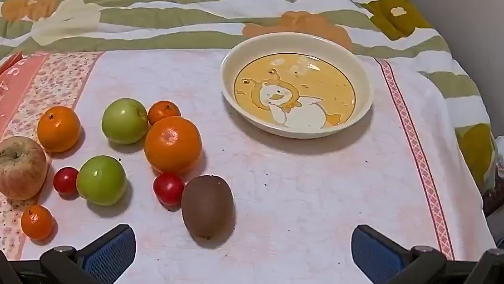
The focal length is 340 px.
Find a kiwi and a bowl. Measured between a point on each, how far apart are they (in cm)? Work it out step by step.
Kiwi: at (207, 210), depth ≈ 30.5 cm
Bowl: at (297, 84), depth ≈ 44.9 cm
Difference in the image plane ≈ 17.8 cm
Depth difference = 44.9 - 30.5 = 14.4 cm
Total distance = √(difference in the image plane² + depth difference²) = √(17.8² + 14.4²) = 22.9 cm
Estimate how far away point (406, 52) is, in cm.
77.7
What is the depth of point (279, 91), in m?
0.439
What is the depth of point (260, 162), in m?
0.375
